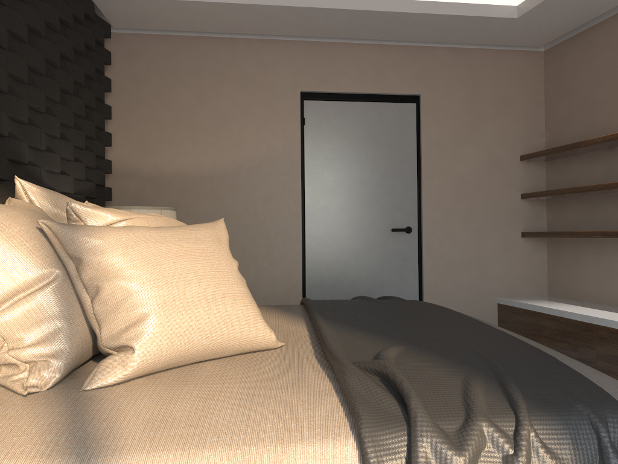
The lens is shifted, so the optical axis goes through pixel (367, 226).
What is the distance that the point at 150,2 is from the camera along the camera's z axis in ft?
11.6

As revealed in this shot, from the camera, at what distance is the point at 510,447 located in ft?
3.21

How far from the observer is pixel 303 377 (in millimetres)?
1222

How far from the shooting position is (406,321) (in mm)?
1841

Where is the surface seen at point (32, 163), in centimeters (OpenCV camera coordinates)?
(-171, -32, 272)

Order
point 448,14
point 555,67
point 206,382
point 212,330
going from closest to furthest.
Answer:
point 206,382
point 212,330
point 448,14
point 555,67

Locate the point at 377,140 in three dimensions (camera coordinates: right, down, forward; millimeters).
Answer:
(85, -717, 4418)

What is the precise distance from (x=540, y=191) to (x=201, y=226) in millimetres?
3643

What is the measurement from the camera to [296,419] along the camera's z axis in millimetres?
1033

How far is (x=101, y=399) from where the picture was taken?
42.6 inches

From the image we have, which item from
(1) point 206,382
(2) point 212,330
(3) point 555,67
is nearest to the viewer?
(1) point 206,382

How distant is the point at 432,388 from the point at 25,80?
2.52 metres

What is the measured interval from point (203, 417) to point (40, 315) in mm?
478

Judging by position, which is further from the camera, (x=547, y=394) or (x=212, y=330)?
(x=212, y=330)

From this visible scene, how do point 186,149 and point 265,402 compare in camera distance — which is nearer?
point 265,402

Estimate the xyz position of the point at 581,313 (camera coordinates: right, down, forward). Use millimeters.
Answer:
(1429, 581, 3546)

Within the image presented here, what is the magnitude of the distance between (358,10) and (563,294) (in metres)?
2.75

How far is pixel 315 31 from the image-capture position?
4.09 meters

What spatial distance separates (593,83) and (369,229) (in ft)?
6.78

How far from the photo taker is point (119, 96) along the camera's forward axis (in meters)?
4.07

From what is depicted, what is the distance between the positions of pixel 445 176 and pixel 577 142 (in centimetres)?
107

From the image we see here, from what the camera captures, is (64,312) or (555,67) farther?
(555,67)

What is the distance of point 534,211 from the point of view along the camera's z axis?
456 cm
